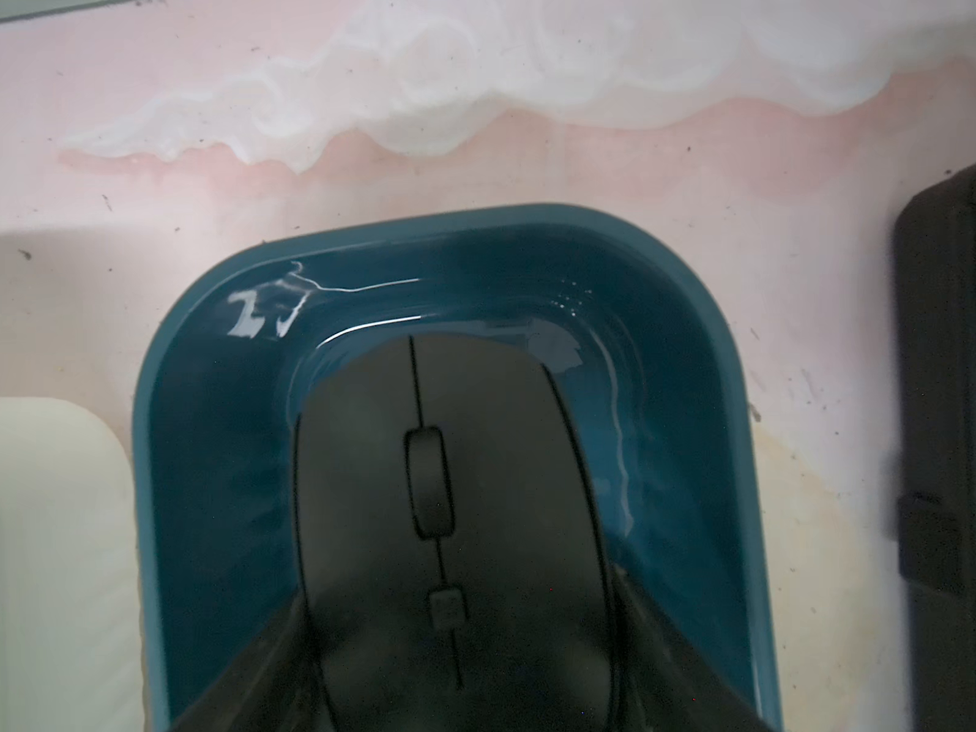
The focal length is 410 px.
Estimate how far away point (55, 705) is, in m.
0.15
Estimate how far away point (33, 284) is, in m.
0.19
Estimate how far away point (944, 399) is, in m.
0.13
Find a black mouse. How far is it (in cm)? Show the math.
Location: (456, 577)
Edges: (298, 548), (599, 527)
Apparent size = sqrt((599 - 298)^2 + (548 - 527)^2) = 302 px
True size ≈ 5.5 cm
Depth = focal length * true size / apparent size = 410 * 5.5 / 302 = 7.5 cm
